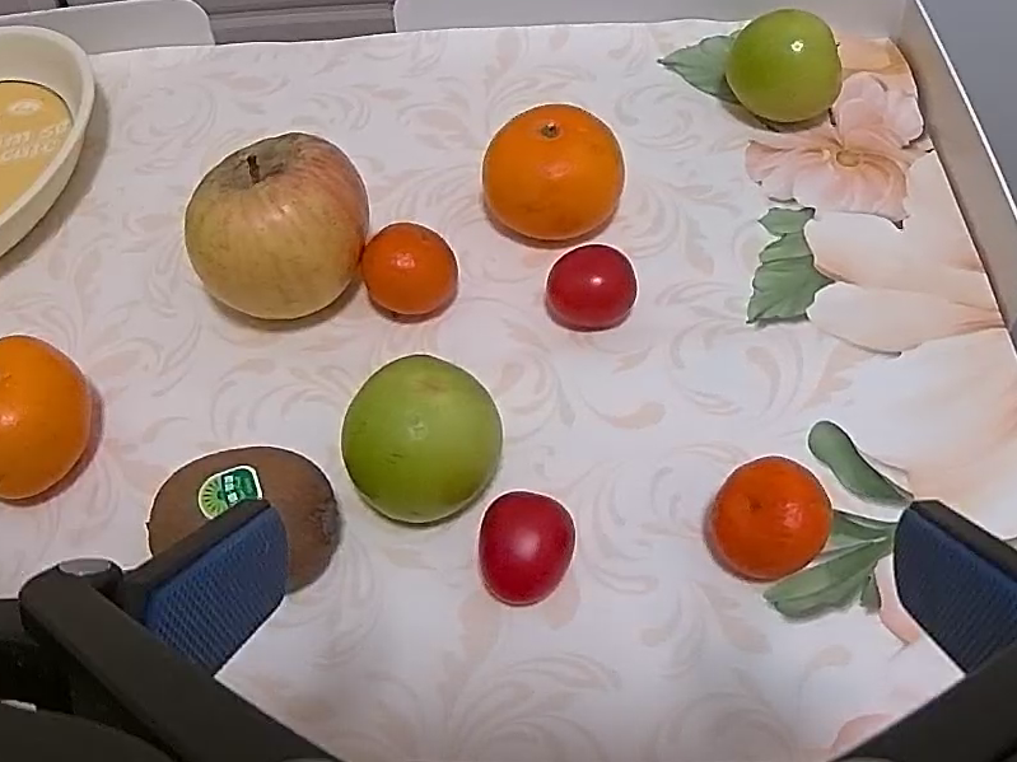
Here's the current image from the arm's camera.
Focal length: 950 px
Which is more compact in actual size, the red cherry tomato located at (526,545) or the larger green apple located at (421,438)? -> The red cherry tomato.
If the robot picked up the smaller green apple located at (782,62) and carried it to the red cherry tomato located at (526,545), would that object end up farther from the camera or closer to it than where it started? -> Closer.
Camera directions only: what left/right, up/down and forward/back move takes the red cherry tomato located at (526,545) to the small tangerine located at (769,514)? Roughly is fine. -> 7 cm right / 1 cm up / 0 cm forward.
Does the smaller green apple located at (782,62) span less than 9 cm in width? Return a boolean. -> True
